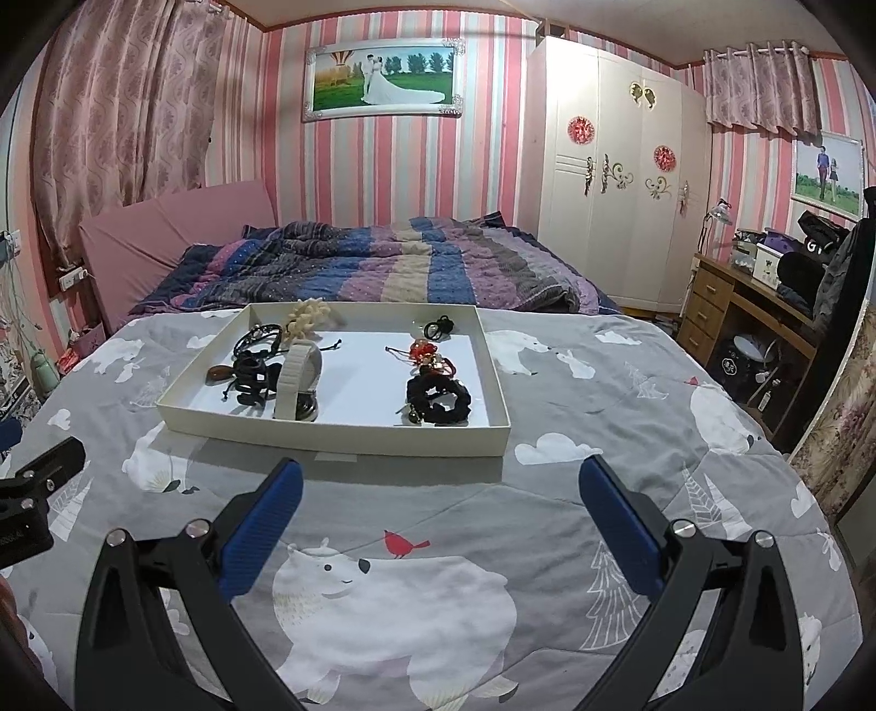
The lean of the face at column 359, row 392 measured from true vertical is 89 degrees.
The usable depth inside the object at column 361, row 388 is 31 mm.
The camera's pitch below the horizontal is 31 degrees.
